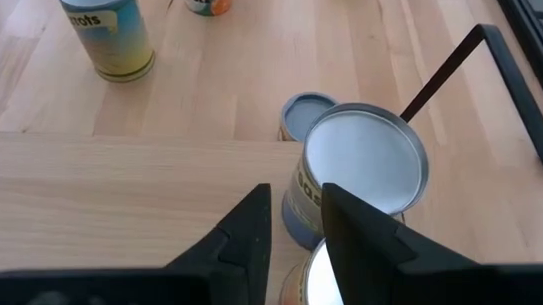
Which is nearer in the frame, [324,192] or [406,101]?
[324,192]

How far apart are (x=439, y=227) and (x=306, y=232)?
15.9 cm

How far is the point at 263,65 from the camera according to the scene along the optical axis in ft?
1.253

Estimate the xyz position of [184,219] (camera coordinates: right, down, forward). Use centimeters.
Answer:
(-6.5, 5.0, 24.4)

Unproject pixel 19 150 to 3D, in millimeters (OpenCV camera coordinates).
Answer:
(-204, -2, 258)

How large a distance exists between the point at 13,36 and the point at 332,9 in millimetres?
397

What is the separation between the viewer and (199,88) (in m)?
0.357

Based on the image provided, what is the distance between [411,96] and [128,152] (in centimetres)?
31.2

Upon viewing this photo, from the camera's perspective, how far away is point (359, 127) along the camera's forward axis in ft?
0.614

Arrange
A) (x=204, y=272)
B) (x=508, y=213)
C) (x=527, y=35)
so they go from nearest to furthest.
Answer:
(x=204, y=272) → (x=508, y=213) → (x=527, y=35)

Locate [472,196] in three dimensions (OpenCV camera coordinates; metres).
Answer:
(0.201, 0.044, 0.326)

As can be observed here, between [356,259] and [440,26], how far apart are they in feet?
1.540

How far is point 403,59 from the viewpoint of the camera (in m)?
0.407

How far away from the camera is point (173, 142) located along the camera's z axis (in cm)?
27.5

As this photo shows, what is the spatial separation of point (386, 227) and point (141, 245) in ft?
0.670

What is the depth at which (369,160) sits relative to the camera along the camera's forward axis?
6.97 inches

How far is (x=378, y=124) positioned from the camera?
19.0 centimetres

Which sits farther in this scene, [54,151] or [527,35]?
[527,35]

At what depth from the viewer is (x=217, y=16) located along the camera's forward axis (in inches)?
16.29

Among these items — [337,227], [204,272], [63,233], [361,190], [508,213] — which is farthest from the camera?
[508,213]

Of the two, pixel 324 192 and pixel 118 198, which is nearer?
pixel 324 192

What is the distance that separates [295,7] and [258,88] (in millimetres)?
151

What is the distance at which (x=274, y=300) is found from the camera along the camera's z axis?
22.3cm
